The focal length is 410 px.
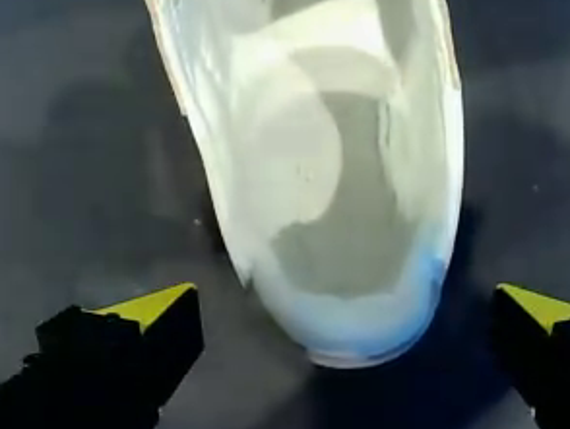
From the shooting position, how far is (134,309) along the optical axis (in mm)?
95

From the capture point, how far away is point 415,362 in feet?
0.72

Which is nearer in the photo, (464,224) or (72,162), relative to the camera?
(464,224)

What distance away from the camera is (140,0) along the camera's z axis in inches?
8.35

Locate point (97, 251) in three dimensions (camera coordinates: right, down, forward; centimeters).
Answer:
(-11.5, 2.7, 23.5)

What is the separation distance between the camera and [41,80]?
0.23 m

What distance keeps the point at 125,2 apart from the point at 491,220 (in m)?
0.25

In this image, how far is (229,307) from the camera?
0.23 m

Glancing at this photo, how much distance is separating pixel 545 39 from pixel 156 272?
0.27m

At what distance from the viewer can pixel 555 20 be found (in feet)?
0.60

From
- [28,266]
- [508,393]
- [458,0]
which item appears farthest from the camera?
[28,266]

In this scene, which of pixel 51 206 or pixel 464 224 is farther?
pixel 51 206

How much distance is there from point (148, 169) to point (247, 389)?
14.0 centimetres

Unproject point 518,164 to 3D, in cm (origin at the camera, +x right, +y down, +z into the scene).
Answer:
(12.7, -2.4, 19.8)

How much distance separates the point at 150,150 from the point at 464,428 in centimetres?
25.6

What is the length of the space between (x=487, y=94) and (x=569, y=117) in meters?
0.06

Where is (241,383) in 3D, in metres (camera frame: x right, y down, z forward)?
(-0.029, 0.103, 0.234)

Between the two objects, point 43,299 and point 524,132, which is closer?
point 524,132

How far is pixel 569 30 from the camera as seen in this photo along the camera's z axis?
18.2 cm

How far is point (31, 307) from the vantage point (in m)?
0.25

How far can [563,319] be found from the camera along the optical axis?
0.231 ft

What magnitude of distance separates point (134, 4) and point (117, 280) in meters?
0.17

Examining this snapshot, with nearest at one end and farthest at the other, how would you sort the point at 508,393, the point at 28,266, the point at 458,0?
the point at 458,0
the point at 508,393
the point at 28,266
